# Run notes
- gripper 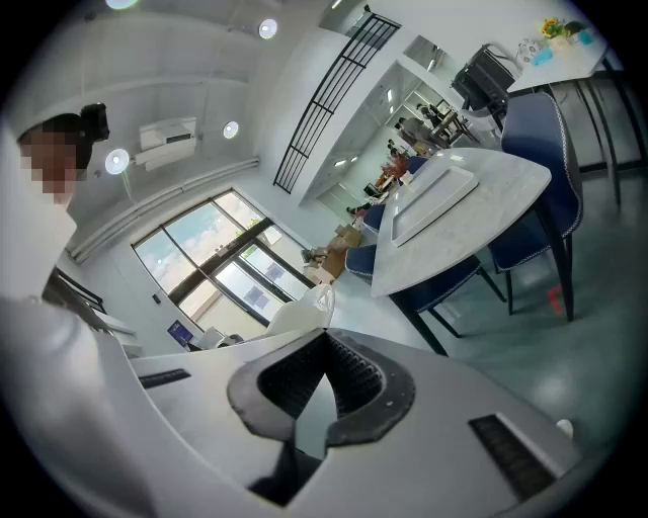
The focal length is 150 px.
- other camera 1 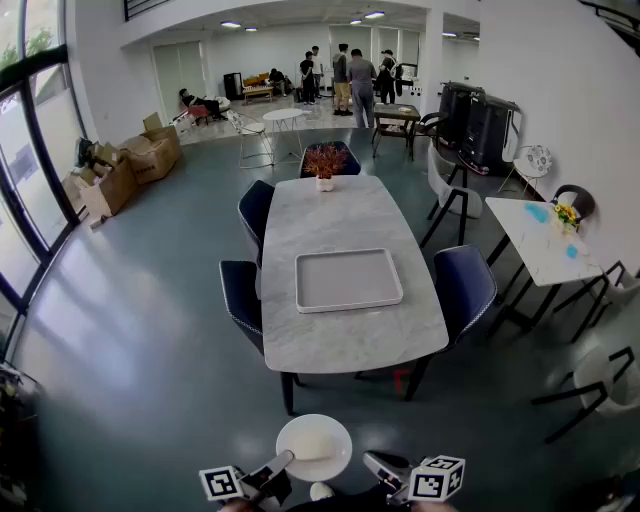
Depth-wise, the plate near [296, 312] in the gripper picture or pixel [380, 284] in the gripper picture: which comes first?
plate near [296, 312] in the gripper picture

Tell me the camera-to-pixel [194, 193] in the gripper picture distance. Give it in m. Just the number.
3.3

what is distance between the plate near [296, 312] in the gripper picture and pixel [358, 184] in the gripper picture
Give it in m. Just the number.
6.9

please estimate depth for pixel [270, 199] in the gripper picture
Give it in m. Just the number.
4.6

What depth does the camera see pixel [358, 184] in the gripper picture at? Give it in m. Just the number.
6.2

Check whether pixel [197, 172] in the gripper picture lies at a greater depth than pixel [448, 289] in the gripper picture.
Yep

